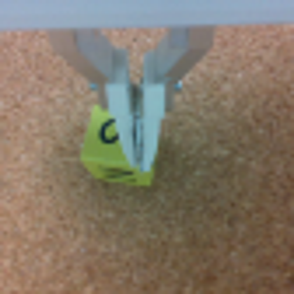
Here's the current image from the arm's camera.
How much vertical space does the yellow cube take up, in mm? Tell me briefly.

I'd say 45 millimeters.

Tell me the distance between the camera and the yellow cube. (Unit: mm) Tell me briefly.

Maybe 185 millimeters.

